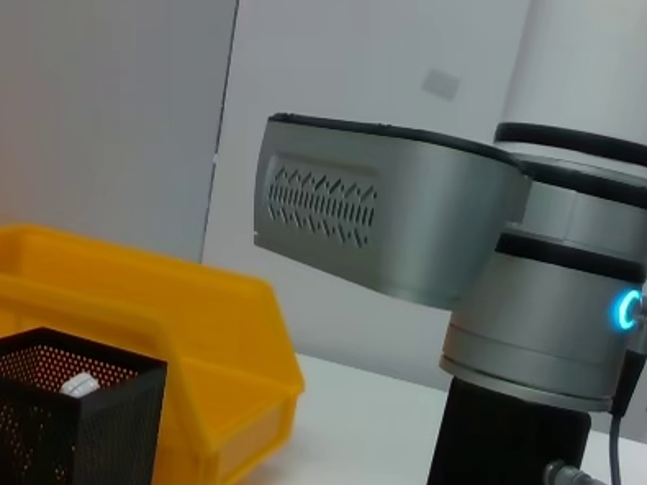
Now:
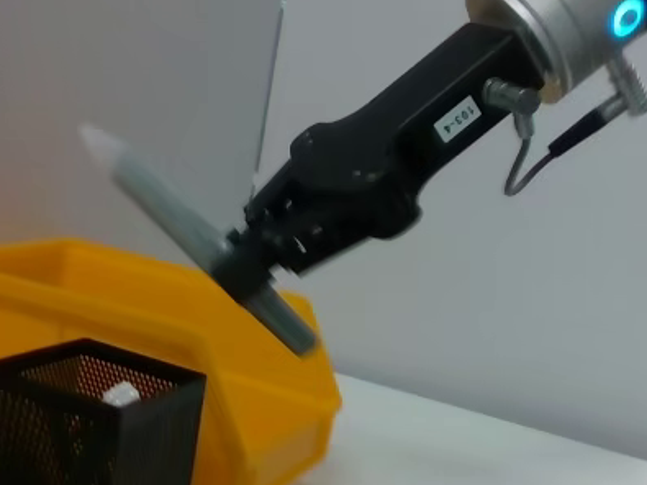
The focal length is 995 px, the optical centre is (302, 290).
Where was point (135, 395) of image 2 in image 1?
[94, 385]
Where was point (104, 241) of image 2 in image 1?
[61, 227]
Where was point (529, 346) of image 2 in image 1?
hidden
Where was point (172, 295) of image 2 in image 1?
[132, 281]
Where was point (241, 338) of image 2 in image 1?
[202, 322]
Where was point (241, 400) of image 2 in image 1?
[203, 385]
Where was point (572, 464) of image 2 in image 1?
hidden
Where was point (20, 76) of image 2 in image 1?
out of view
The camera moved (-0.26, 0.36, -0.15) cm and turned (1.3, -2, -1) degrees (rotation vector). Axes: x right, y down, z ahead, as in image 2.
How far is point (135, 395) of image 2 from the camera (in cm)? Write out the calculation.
Same point in image 1: (94, 385)
Lens distortion: small
Without the rotation = (94, 385) rotated by (-1.3, 2, 1) degrees = (128, 404)
Shift in y = 404 - 395 = 9 px, too small to triangulate
Depth by eye: about 43.0 cm
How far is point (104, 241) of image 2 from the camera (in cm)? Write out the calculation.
Same point in image 1: (61, 227)
Lens distortion: small
Without the rotation = (61, 227) rotated by (-1.3, 2, 1) degrees = (99, 246)
Shift in x = 99 - 104 = -5 px, too small to triangulate
Depth by eye: about 73.1 cm
